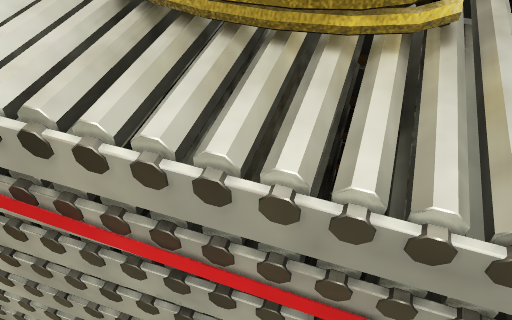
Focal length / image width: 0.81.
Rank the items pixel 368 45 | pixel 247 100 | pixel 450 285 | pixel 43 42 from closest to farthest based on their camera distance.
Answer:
pixel 450 285, pixel 247 100, pixel 43 42, pixel 368 45

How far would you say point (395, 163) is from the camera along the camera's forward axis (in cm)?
51.7

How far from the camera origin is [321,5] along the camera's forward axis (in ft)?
1.467

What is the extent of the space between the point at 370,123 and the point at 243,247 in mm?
179

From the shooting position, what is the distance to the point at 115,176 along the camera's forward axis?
40.5 centimetres

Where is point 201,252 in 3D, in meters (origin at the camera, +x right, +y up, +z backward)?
(-0.059, -0.100, -0.454)

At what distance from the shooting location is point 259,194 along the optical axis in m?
0.353

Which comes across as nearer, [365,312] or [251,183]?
[251,183]

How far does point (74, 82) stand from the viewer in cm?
42.5

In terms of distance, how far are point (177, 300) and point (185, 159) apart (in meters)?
0.203

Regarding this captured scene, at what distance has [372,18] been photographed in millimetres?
444

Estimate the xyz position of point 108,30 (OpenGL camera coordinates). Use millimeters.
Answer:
(-191, 167, -542)

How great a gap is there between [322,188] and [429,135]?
253 millimetres

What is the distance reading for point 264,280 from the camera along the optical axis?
45.2cm

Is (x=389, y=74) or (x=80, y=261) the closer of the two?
(x=389, y=74)

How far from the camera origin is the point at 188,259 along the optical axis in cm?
46.5

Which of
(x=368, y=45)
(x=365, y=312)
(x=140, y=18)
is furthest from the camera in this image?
(x=368, y=45)

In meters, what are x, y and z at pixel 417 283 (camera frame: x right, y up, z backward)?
(0.142, -0.108, -0.368)

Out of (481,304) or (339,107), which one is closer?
(481,304)

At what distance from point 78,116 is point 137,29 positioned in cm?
14.3

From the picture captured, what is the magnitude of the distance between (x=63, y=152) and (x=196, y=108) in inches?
5.31

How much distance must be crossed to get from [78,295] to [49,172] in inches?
13.13

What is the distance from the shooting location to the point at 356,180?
33.4cm
